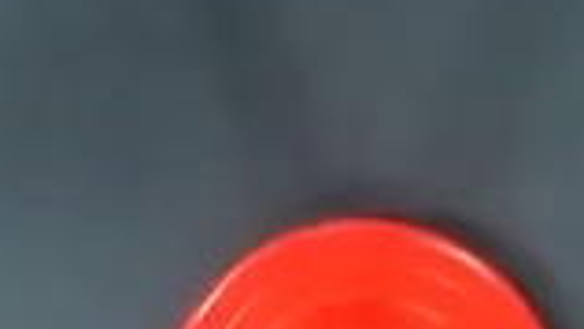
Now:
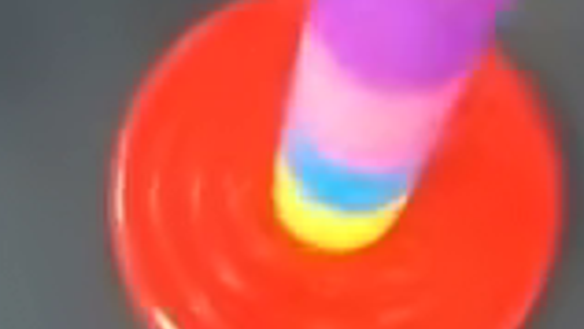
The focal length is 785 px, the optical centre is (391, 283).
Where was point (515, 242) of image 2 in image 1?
out of view
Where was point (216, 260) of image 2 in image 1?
out of view
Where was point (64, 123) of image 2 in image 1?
[153, 261]
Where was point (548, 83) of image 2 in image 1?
out of view
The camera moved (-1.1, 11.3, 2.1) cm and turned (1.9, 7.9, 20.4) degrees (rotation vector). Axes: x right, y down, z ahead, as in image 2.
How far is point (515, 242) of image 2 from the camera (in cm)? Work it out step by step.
Match in image 1: out of view, so can't triangulate
Depth by eye ≈ 29.5 cm
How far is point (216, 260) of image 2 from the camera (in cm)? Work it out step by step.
Match in image 1: out of view, so can't triangulate
Depth by eye ≈ 27.8 cm
